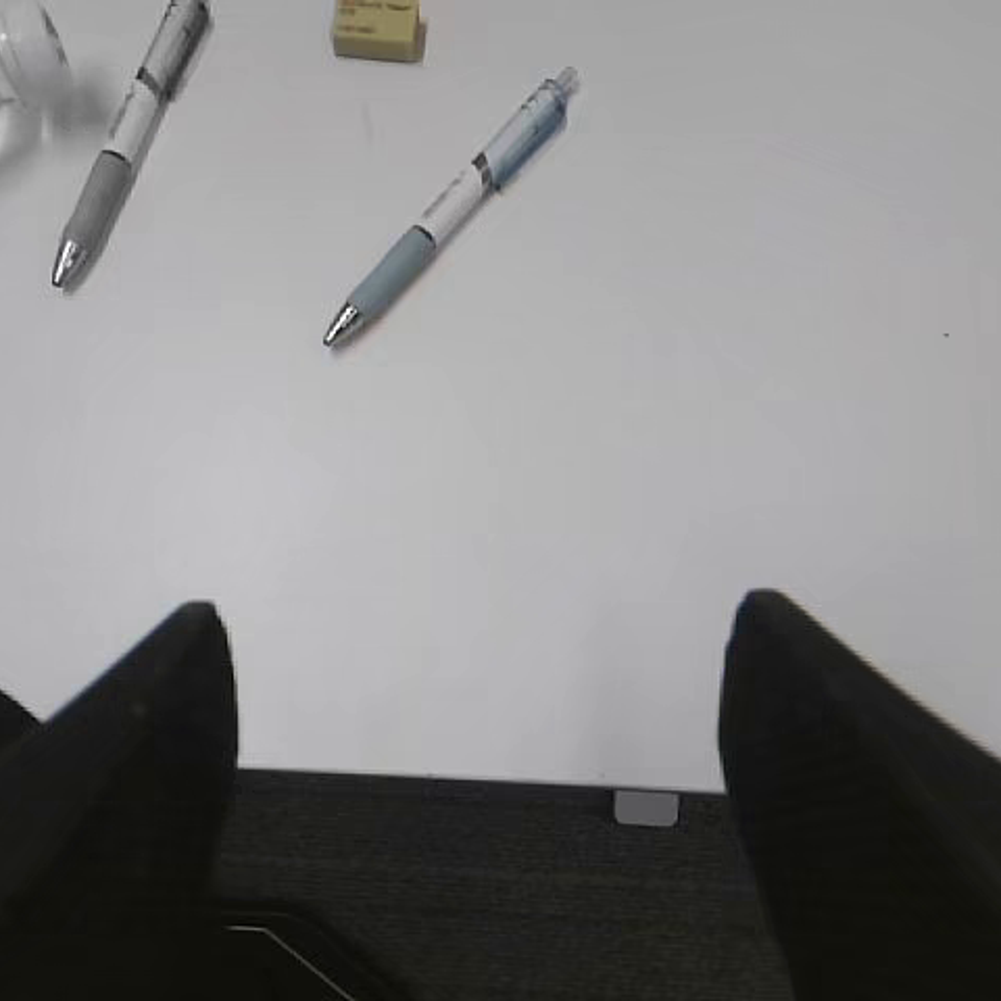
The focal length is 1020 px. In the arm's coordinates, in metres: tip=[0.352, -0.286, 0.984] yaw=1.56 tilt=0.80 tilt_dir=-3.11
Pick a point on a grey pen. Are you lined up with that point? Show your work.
Grey pen: at (541, 115)
Going straight down, the gripper lands at: (496, 787)
Gap right in the image ≈ 0.019 m
Gap up in the image ≈ 0.238 m
Image right, in the arm's axes = (cos(yaw), sin(yaw)) = (cos(1.56), sin(1.56)) = (0.011, 1.000)
Image up, in the arm's axes = (-sin(yaw), cos(yaw)) = (-1.000, 0.011)
Move = gap right * image right + gap up * image up = 0.019 * (0.011, 1.000) + 0.238 * (-1.000, 0.011) = (-0.238, 0.022) m
Target = tip + move = (0.352, -0.286) + (-0.238, 0.022) = (0.114, -0.264) m
Distance to move = sqrt((-0.238)^2 + 0.022^2) = 0.239 m
Lined up (within 0.02 m)? 0.239 >= 0.02, so no
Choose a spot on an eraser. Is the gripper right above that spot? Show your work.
Eraser: at (374, 30)
Going straight down, the gripper lands at: (496, 787)
Gap right in the image ≈ -0.043 m
Gap up in the image ≈ 0.276 m
Image right, in the arm's axes = (cos(yaw), sin(yaw)) = (cos(1.56), sin(1.56)) = (0.011, 1.000)
Image up, in the arm's axes = (-sin(yaw), cos(yaw)) = (-1.000, 0.011)
Move = gap right * image right + gap up * image up = -0.043 * (0.011, 1.000) + 0.276 * (-1.000, 0.011) = (-0.276, -0.040) m
Target = tip + move = (0.352, -0.286) + (-0.276, -0.040) = (0.076, -0.326) m
Distance to move = sqrt((-0.276)^2 + (-0.040)^2) = 0.279 m
Lined up (within 0.02 m)? 0.279 >= 0.02, so no
